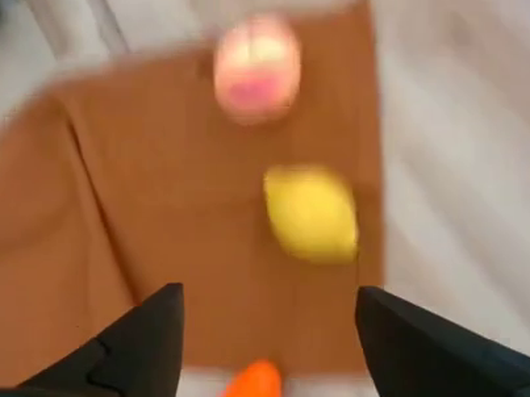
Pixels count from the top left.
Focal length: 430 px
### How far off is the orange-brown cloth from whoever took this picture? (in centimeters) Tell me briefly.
The distance from the camera to the orange-brown cloth is 30.0 cm.

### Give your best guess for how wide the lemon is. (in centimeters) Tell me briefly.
In reality, the lemon is 4.6 cm wide.

